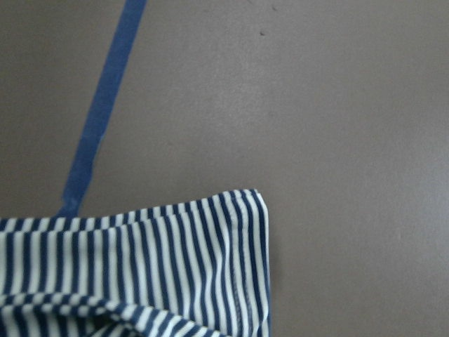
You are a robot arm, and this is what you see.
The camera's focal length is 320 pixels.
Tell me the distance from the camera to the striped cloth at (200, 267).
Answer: The striped cloth at (200, 267) sits about 6.2 inches away.
